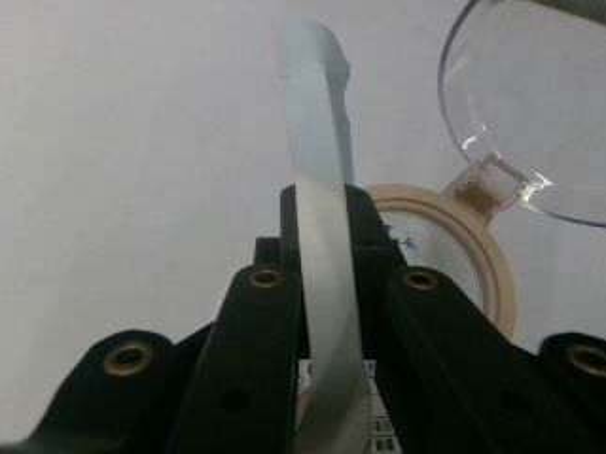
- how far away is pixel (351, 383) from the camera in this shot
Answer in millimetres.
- I'd say 76 mm.
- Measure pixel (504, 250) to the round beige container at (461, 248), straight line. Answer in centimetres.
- Around 11.1 cm.
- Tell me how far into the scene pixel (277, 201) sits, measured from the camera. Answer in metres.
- The depth is 0.249 m.
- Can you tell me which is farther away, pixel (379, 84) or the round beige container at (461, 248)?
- My answer is pixel (379, 84).
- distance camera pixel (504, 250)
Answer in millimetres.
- Depth: 247 mm.
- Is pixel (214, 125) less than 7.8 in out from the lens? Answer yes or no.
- no
